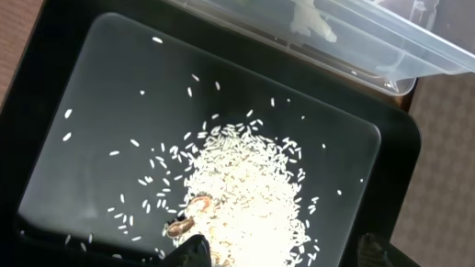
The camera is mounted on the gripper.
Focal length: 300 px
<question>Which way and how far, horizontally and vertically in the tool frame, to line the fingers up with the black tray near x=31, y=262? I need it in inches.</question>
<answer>Left: 6.2 in; down: 3.0 in</answer>
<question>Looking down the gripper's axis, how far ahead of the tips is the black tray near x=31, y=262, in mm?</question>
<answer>63 mm</answer>
